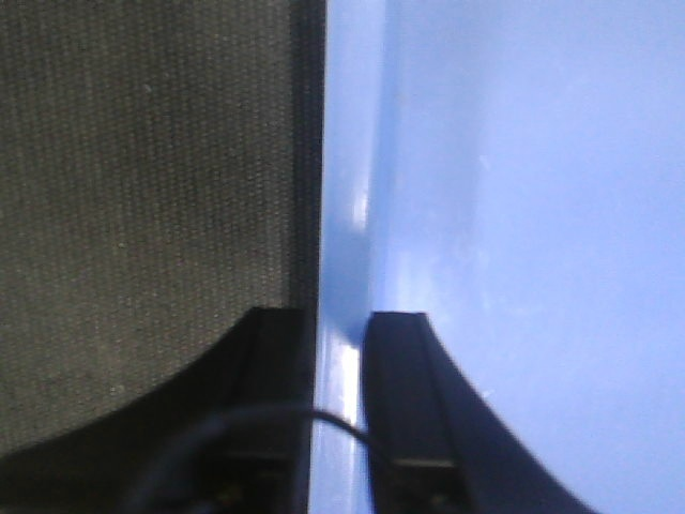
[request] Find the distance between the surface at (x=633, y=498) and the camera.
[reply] I'd say 0.185 m.
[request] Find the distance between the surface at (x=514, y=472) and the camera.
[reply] I'd say 0.067 m.
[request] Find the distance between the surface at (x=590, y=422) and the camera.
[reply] I'd say 0.185 m.
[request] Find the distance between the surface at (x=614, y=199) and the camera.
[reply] I'd say 0.162 m.
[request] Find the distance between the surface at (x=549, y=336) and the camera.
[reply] I'd say 0.177 m.
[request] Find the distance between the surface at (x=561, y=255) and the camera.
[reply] I'd say 0.167 m.
